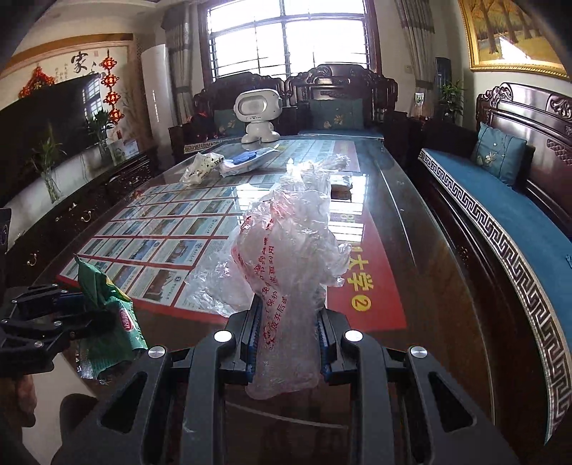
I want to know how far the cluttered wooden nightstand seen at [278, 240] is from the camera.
This image doesn't seem to have a cluttered wooden nightstand in it.
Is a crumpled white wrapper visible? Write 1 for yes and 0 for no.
1
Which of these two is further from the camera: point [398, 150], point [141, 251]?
point [398, 150]
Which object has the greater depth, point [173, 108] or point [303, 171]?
point [173, 108]
